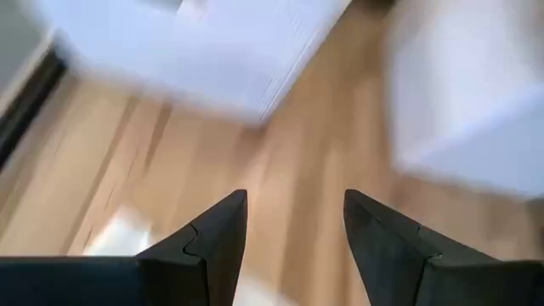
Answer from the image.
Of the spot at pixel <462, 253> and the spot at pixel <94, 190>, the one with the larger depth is the spot at pixel <94, 190>.
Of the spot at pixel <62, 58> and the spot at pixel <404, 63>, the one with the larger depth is the spot at pixel <404, 63>.
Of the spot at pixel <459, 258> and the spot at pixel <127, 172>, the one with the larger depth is the spot at pixel <127, 172>.
